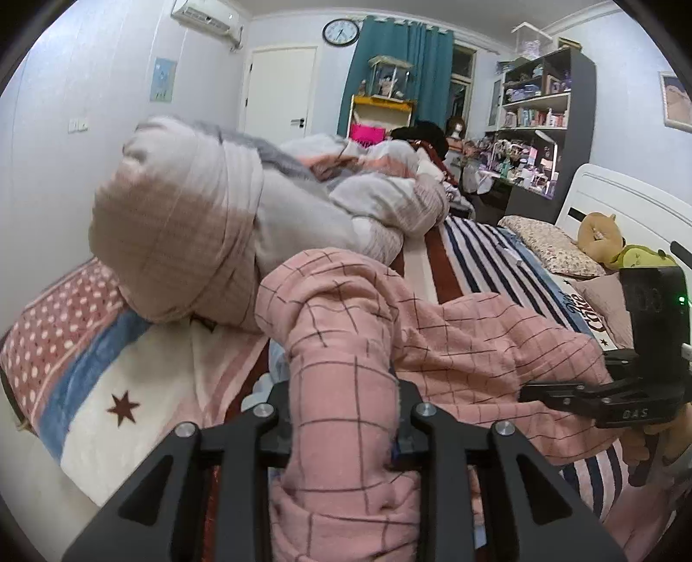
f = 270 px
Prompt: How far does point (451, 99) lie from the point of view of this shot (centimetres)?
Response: Somewhere near 227.1 centimetres.

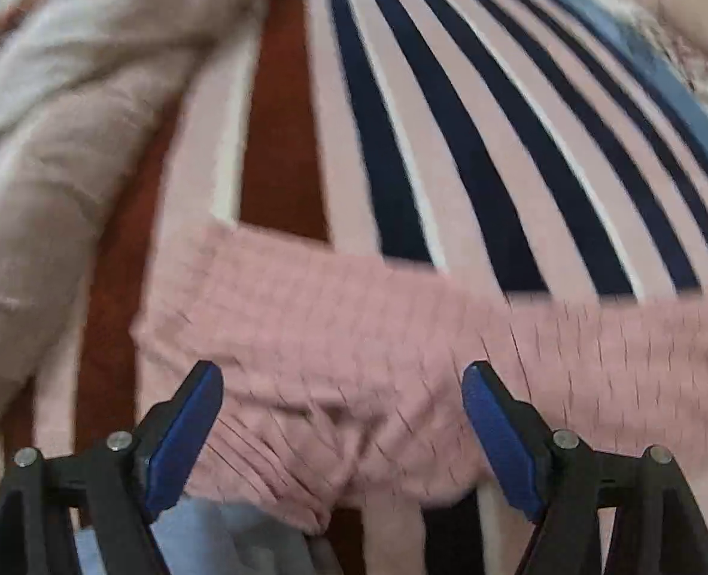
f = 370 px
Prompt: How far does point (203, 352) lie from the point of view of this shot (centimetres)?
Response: Somewhere near 23.0 centimetres.

